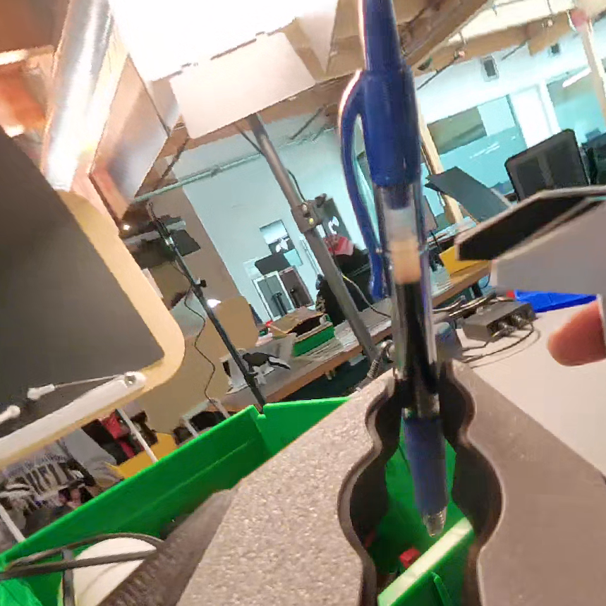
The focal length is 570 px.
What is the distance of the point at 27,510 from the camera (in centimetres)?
221.4

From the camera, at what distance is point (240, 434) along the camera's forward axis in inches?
19.18

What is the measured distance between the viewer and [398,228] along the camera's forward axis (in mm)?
119

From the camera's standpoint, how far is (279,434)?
0.46 m

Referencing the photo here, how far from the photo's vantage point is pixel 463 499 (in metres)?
0.10

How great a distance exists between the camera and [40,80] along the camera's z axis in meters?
5.60

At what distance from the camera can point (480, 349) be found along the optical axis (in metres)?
0.71
